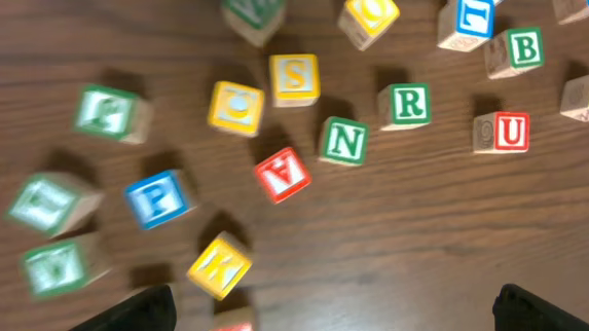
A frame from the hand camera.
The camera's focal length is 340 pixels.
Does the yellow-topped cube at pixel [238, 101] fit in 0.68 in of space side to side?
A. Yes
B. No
B. No
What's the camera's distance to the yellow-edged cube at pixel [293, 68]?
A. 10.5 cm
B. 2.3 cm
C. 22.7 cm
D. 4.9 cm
C. 22.7 cm
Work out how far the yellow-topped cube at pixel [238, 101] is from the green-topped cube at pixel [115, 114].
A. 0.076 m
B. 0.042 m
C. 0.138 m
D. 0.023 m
A. 0.076 m
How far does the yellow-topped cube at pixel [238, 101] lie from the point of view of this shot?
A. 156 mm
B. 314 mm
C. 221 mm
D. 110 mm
C. 221 mm
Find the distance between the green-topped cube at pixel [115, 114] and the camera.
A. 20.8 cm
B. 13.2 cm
A. 20.8 cm
